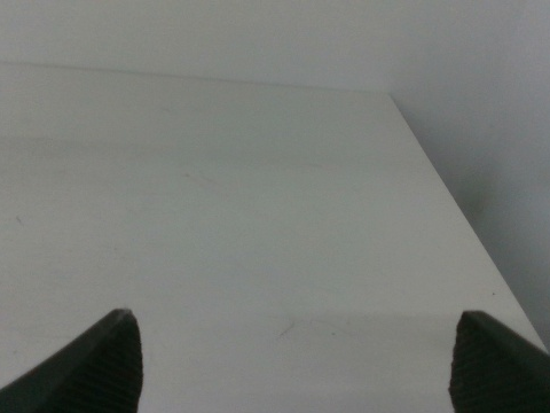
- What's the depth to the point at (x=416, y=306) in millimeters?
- 334 millimetres
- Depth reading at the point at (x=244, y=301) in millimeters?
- 321 millimetres
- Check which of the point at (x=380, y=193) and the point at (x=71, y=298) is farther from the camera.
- the point at (x=380, y=193)
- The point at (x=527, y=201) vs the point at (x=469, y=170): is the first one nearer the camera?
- yes
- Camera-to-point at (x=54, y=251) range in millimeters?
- 338 millimetres
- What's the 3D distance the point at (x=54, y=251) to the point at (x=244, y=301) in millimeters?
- 130 millimetres
